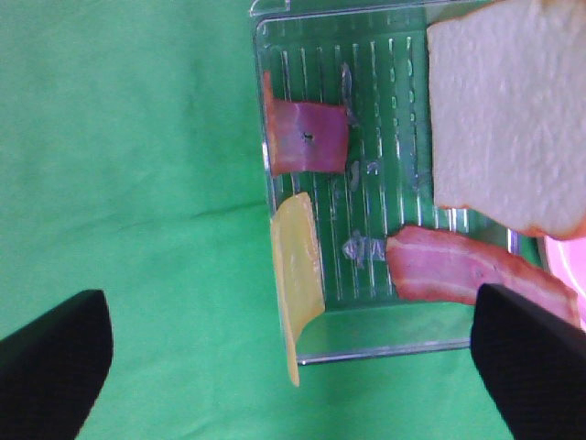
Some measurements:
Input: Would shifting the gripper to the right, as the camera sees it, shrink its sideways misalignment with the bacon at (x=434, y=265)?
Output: yes
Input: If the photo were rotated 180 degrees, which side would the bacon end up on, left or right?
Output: left
